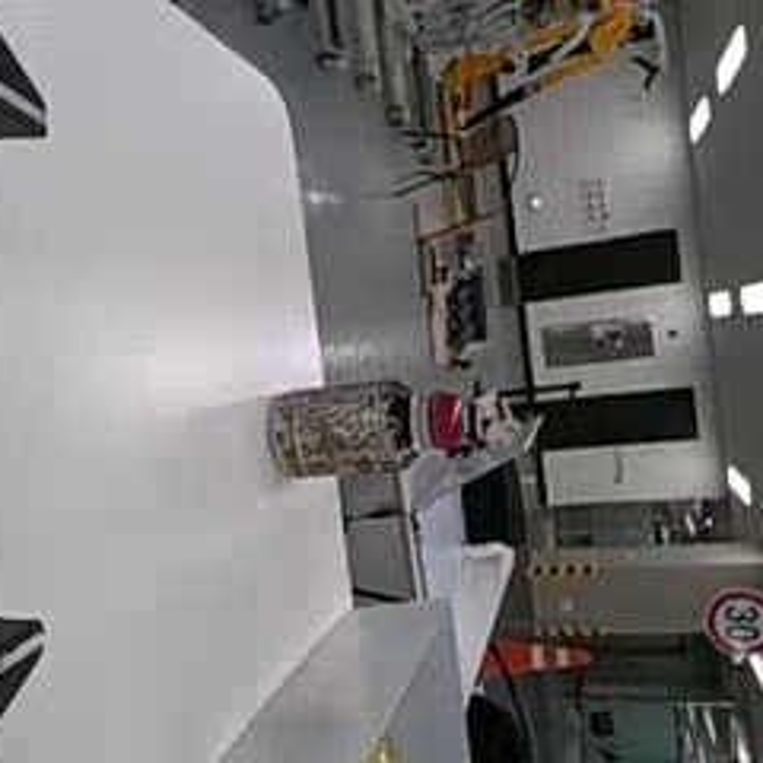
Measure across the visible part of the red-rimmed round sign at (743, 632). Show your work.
True size ≈ 44.2 cm
Edges: (743, 589), (743, 656)
Size in the image = 656 - 589 = 67 px
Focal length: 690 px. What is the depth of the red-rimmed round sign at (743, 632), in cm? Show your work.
Depth = focal length * true size / size in the image = 690 * 44.2 / 67 = 455.2 cm
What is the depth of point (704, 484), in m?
8.107
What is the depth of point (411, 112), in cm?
457.5
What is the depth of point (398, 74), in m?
4.080
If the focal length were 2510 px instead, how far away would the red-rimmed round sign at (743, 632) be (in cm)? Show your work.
Depth = focal length * true size / size in the image = 2510 * 44.2 / 67 = 1655.9 cm
